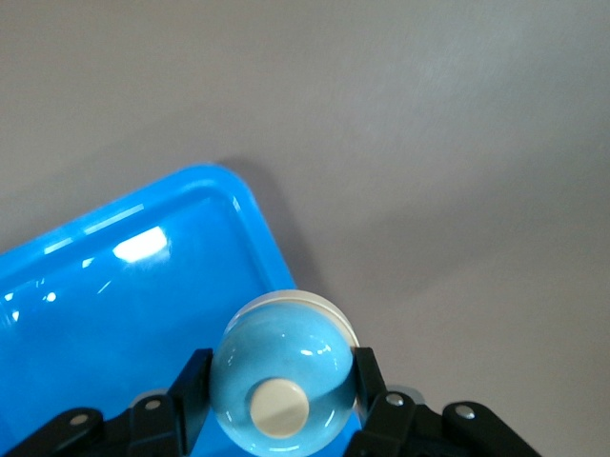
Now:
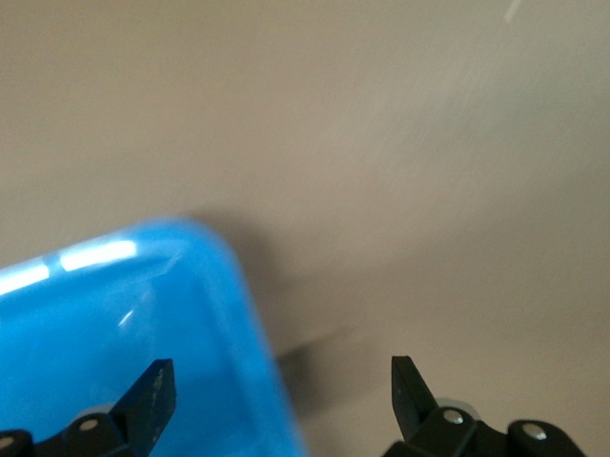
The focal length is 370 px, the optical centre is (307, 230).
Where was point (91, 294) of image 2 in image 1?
[148, 233]
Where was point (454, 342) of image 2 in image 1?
[420, 245]
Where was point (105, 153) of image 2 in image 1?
[146, 128]
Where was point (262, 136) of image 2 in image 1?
[259, 103]
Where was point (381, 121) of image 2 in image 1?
[346, 81]
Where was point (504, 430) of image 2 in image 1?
on the gripper
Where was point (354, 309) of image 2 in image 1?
[340, 227]
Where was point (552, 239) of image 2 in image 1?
[488, 158]
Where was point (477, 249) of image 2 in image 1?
[430, 172]
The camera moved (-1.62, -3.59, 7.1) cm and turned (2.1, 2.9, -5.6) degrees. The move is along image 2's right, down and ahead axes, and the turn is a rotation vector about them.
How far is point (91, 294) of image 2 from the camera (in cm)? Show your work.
Match in image 1: (148, 233)
Lens distortion: small
With the camera's turn undone = (148, 233) rotated by (-2.1, -2.9, 5.6) degrees = (125, 230)
Disparity in y = 230 - 294 = -64 px
Pixels from centre = 230 - 230 = 0 px
Depth = (focal length * move down - pixels from centre * move ahead) / disparity = (370 * (-3.59) - 0 * 7.1) / (-64) = (-1328.3 - 0) / (-64) = -1328.3 / (-64) = 20.8 cm
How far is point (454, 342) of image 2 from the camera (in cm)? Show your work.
Match in image 1: (420, 245)
Lens distortion: small
With the camera's turn undone = (420, 245) rotated by (-2.1, -2.9, 5.6) degrees = (397, 268)
Disparity in y = 268 - 342 = -74 px
Pixels from centre = 268 - 230 = 38 px
Depth = (focal length * move down - pixels from centre * move ahead) / disparity = (370 * (-3.59) - 38 * 7.1) / (-74) = (-1328.3 - 269.8) / (-74) = -1598.1 / (-74) = 21.6 cm
